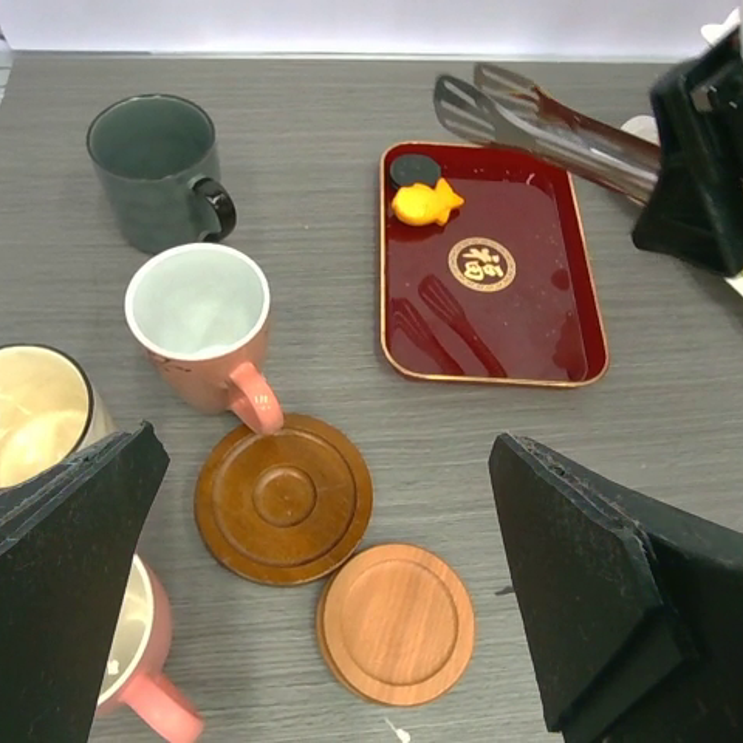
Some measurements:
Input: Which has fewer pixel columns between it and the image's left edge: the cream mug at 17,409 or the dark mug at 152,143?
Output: the cream mug
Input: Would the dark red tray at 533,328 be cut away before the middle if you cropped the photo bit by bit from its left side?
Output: no
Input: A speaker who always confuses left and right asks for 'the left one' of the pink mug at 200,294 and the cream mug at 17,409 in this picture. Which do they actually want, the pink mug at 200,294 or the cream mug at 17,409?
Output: the pink mug
